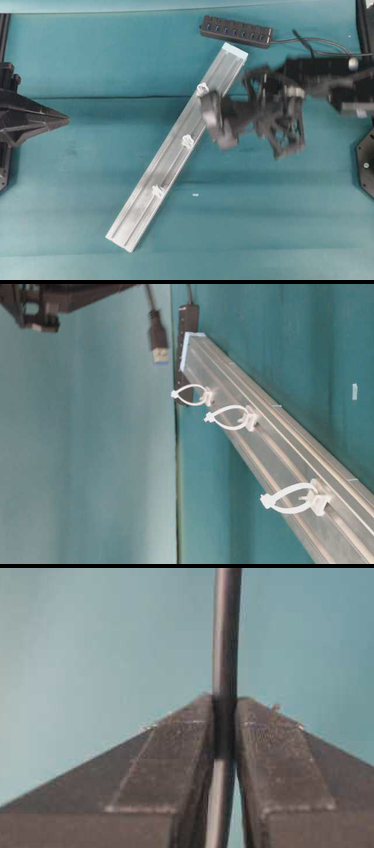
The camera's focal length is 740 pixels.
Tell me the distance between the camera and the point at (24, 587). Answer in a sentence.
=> The depth is 0.302 m.
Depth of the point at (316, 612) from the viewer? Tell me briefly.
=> Depth: 0.301 m.
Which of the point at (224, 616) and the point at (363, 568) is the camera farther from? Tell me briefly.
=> The point at (363, 568).
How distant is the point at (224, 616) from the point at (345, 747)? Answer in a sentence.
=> It comes to 0.195 m.
